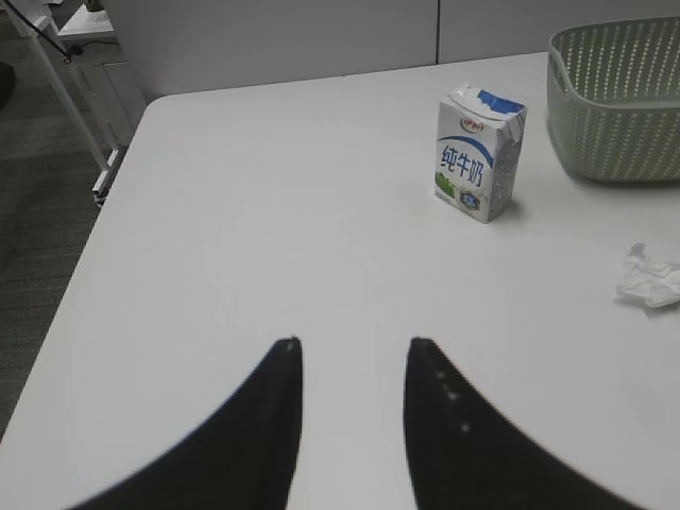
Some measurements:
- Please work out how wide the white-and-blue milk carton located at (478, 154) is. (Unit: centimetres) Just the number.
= 6.9
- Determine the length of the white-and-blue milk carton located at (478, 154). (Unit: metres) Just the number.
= 0.110
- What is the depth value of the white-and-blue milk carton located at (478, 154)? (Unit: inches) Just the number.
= 16.7
